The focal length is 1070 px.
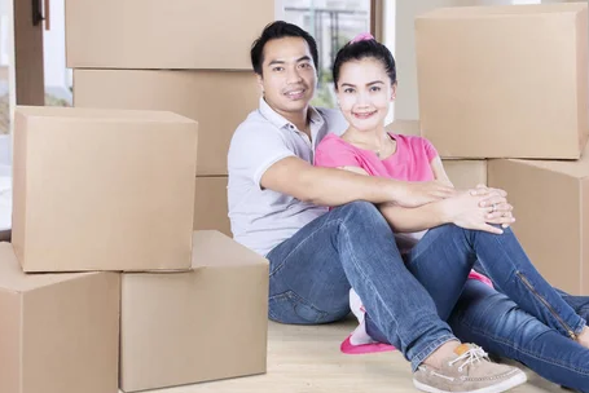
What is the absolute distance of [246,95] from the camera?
2.68 m

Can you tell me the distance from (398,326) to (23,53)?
5.42 feet

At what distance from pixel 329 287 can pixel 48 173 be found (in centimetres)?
61

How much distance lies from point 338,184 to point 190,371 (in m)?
0.43

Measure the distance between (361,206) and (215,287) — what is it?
294 mm

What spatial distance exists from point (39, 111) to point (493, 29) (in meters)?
1.12

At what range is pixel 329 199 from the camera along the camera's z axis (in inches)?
77.2

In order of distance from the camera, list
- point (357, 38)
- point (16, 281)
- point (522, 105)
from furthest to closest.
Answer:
point (522, 105) → point (357, 38) → point (16, 281)

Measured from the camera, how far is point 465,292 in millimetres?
1939

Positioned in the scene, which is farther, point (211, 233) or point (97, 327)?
point (211, 233)

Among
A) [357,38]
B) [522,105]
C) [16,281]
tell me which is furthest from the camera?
[522,105]

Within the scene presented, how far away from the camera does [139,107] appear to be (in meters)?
2.65

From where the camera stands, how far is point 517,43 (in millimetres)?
2409

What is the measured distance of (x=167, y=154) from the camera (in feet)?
5.75

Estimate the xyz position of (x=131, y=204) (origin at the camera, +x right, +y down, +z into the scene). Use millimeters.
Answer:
(-264, 14, 1742)

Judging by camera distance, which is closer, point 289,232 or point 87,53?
point 289,232

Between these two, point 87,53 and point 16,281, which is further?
point 87,53

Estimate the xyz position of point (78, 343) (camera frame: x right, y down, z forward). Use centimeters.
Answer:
(-35, 24, 173)

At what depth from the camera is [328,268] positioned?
6.49 ft

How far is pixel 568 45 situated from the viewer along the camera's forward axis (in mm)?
2390

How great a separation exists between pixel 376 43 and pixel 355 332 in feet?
1.84

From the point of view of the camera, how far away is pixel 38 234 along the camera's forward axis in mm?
1704

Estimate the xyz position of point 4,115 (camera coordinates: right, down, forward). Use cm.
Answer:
(-83, -23, 308)
